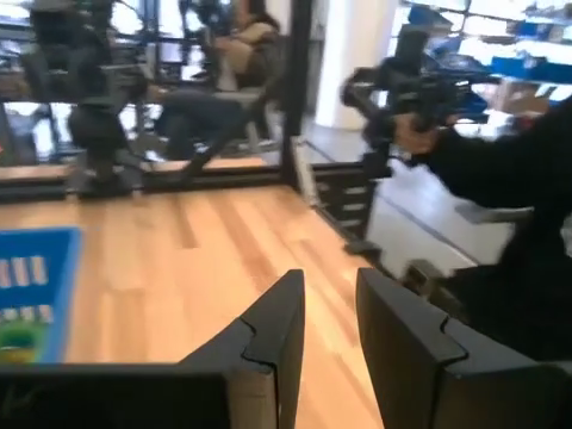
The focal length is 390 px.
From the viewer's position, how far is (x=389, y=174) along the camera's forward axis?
94.1 cm

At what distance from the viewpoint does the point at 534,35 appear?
13.986 feet

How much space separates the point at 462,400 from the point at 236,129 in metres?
0.748

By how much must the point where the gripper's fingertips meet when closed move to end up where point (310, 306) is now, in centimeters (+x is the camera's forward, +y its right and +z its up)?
(37.2, 1.7, -9.5)

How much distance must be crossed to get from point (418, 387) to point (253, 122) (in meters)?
0.739

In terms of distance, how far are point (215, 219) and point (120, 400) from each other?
25.42 inches

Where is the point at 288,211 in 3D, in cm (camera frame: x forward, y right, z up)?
(72.7, 0.6, 0.5)

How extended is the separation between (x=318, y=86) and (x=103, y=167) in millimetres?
4283

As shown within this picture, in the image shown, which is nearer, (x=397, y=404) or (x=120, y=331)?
(x=397, y=404)

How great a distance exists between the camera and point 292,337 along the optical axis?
7.2cm

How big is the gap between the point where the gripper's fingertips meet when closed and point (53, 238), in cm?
14.2

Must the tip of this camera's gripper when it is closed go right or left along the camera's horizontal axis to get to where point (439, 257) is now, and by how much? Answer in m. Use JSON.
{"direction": "right", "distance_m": 0.912}

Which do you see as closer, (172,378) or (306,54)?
(172,378)

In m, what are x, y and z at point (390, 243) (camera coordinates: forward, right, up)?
(2.406, 0.657, -0.184)

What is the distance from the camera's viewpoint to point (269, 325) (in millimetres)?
70

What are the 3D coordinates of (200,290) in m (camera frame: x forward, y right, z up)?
(0.495, -0.108, -0.097)

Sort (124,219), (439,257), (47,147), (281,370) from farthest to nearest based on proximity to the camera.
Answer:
(47,147) → (439,257) → (124,219) → (281,370)

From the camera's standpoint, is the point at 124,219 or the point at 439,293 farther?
the point at 124,219

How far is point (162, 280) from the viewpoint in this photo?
50.5 cm

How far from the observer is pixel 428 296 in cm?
47.3

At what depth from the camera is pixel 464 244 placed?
96.93 inches

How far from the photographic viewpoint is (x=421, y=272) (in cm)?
47.9

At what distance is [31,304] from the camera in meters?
0.186

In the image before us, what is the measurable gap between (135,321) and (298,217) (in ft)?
1.159

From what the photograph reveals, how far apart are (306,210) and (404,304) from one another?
66.0cm

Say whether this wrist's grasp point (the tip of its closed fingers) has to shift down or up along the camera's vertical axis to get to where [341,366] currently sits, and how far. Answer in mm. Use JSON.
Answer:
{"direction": "down", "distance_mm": 137}

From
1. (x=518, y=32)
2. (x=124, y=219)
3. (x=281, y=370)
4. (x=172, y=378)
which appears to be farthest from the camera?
(x=518, y=32)
